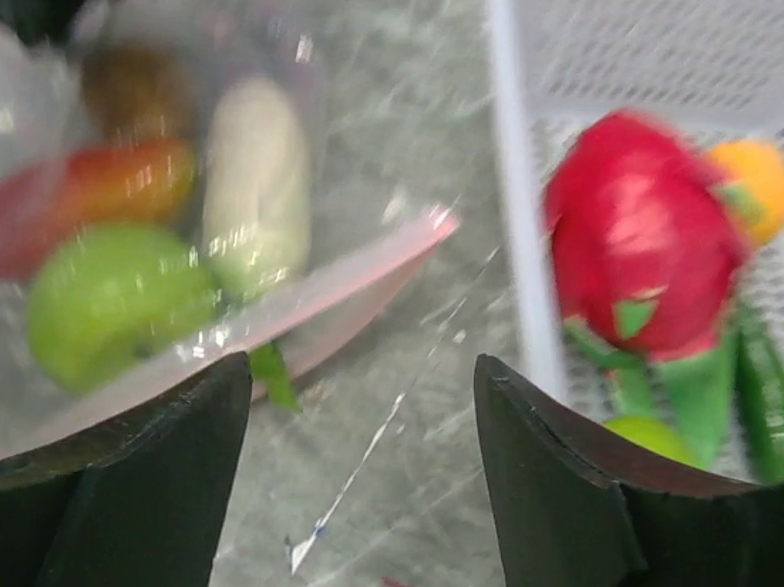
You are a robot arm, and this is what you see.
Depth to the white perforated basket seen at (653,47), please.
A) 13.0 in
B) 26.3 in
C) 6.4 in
A
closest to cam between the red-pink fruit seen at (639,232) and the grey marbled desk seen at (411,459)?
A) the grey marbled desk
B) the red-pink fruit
B
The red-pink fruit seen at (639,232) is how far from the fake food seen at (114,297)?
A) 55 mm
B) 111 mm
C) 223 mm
C
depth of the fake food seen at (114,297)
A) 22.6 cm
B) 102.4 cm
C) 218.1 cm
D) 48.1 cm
A
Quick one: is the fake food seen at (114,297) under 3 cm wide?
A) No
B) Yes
A
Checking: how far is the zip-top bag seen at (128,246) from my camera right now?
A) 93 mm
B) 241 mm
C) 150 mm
B
